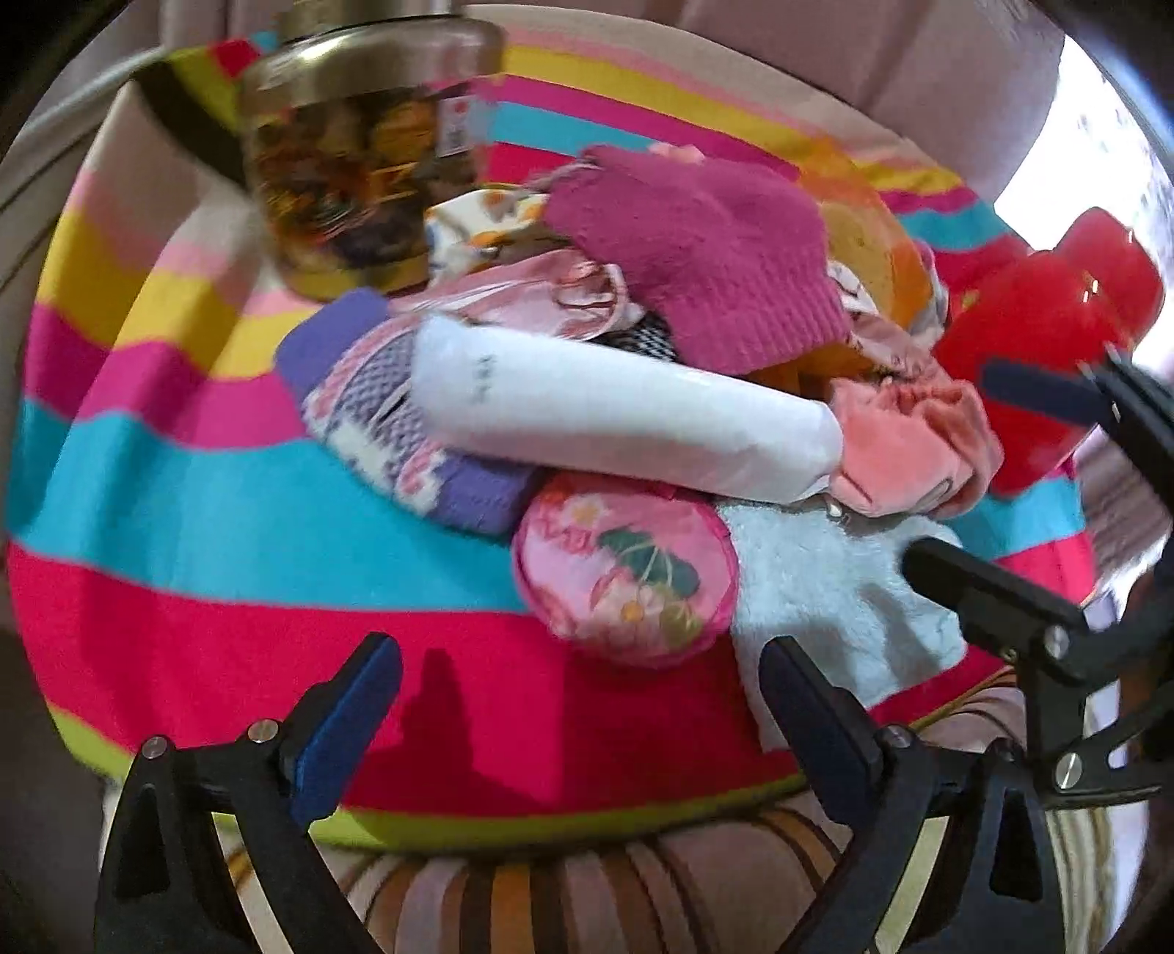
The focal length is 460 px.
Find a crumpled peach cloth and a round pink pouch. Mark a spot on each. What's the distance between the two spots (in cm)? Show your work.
Crumpled peach cloth: at (918, 441), depth ~ 13.8 cm
Round pink pouch: at (624, 573), depth ~ 12.7 cm
Difference across the image ~ 12.5 cm
Depth difference = 13.8 - 12.7 = 1.1 cm
Distance = sqrt(difference across the image**2 + depth difference**2) = sqrt(12.5**2 + 1.1**2) = 12.5 cm
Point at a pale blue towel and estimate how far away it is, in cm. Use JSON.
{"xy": [830, 595], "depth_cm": 13.5}
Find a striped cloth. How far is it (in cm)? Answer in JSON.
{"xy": [221, 514], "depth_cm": 13.3}
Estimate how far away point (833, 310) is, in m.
0.14
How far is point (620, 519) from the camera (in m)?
0.14
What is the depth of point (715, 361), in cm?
13.8
